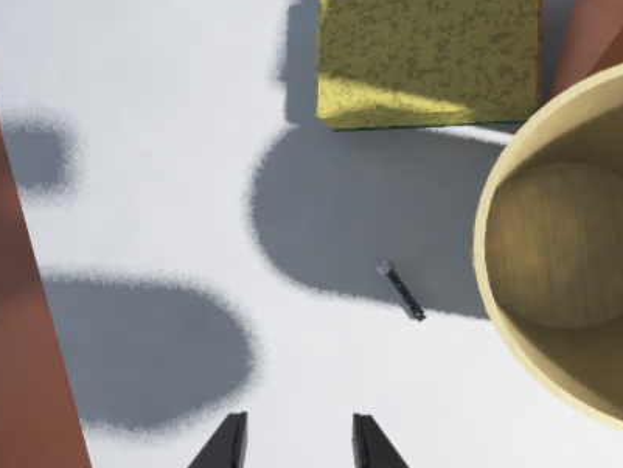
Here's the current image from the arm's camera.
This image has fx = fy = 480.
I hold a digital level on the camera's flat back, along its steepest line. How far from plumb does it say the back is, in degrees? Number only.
73
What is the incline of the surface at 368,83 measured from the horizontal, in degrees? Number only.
0
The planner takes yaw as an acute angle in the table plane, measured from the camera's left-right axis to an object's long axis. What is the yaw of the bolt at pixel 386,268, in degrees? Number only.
55
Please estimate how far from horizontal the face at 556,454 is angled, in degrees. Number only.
0
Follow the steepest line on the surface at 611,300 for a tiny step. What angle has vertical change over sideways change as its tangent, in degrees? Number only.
0
